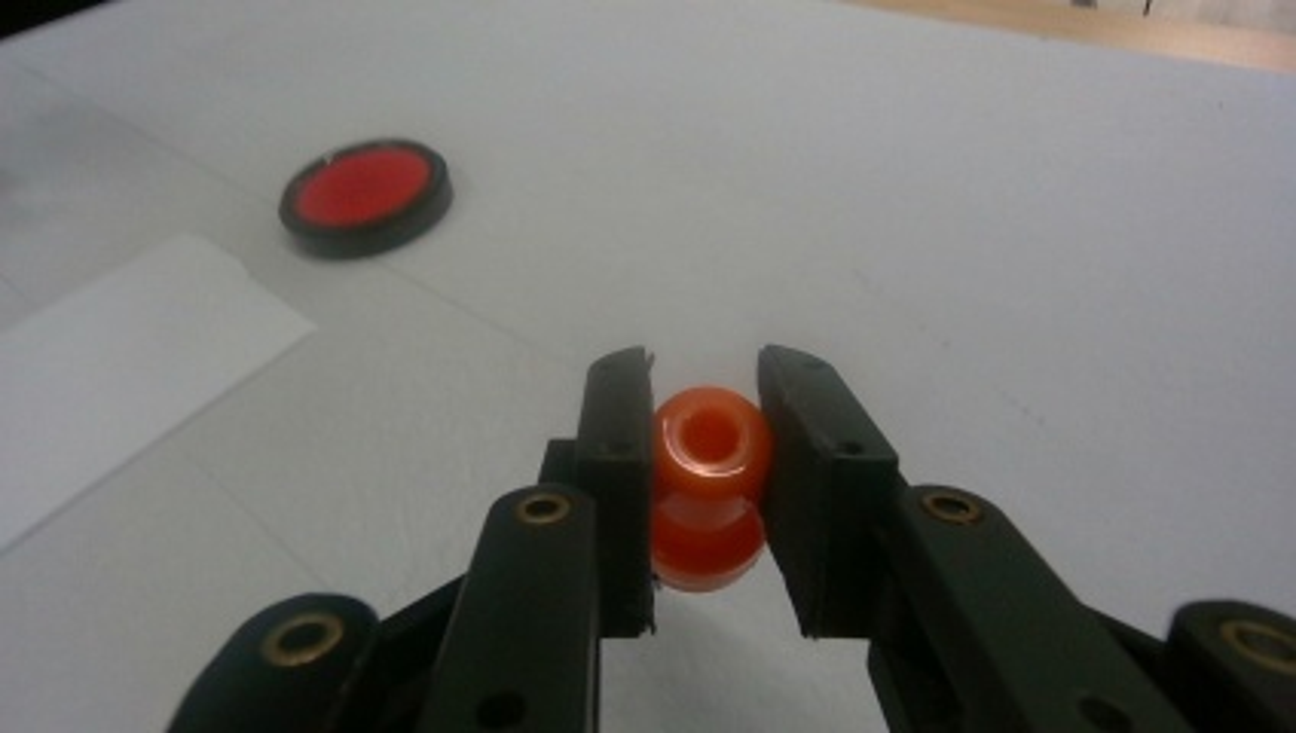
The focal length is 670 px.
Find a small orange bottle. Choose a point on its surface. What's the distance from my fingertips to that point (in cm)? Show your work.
Where the fingertips would meet: pixel (699, 404), depth ≈ 11.2 cm
Small orange bottle: pixel (713, 444), depth ≈ 9.5 cm
Forward = object depth - fingertip depth = 9.5 - 11.2 = -1.7 cm
Right of the fingertips ≈ 0.1 cm
Down from the fingertips ≈ 0.5 cm
Total distance = sqrt(forward^2 + right^2 + down^2) = sqrt((-1.7)^2 + 0.1^2 + 0.5^2) = 1.8 cm
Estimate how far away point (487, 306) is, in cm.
23.6
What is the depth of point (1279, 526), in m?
0.160
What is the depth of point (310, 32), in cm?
42.4
